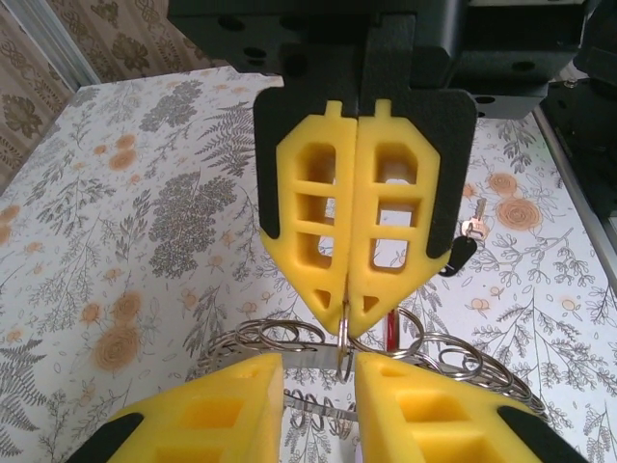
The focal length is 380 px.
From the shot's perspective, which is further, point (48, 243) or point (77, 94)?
point (77, 94)

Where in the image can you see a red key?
(391,328)

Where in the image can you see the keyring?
(270, 338)

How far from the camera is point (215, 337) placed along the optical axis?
338 mm

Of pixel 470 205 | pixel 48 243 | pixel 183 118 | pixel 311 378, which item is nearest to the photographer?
pixel 311 378

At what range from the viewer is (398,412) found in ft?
0.207

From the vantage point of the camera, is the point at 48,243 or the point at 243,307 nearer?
the point at 243,307

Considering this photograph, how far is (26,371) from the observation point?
351 mm

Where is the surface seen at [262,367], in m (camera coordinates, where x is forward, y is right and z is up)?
(0.081, -0.011, -0.029)

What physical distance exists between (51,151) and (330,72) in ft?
2.068

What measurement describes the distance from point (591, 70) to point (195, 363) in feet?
1.405

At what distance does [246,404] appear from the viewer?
0.067 m

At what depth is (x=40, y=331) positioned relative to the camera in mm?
375

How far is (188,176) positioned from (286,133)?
413 millimetres

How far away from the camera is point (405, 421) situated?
0.198ft

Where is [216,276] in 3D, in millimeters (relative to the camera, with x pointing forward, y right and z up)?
(378, -96, -44)

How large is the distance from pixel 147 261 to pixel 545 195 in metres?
0.416

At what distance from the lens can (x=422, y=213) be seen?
93 mm

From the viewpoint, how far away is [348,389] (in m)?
0.292

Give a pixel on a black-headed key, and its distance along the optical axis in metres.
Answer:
(463,253), 0.343 metres
